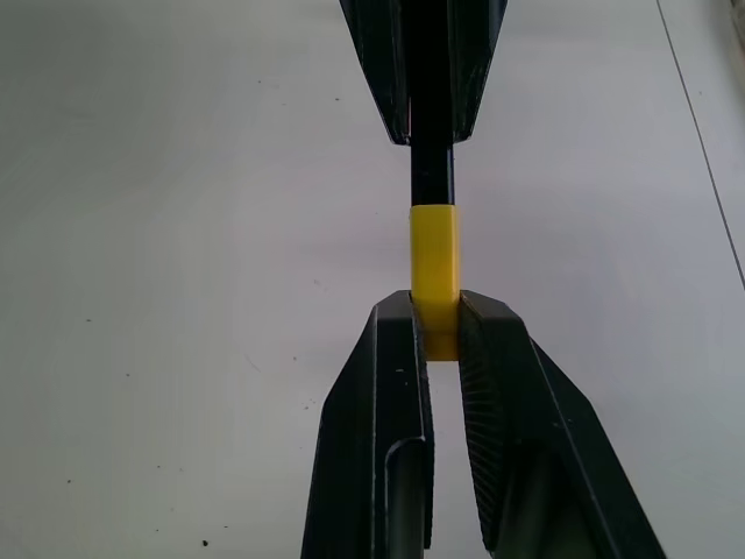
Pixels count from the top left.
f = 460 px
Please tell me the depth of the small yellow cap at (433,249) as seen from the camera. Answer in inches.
Close to 4 inches.
